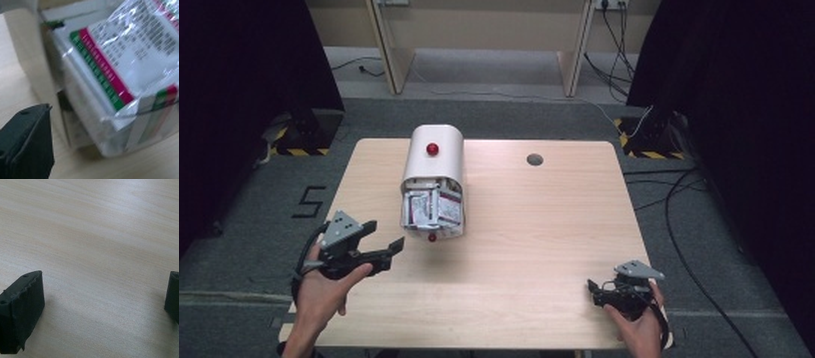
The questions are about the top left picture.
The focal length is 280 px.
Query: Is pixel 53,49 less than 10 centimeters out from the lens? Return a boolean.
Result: false
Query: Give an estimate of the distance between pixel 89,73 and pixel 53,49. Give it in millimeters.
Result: about 36 millimeters
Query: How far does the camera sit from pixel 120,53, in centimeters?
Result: about 17.1 centimeters
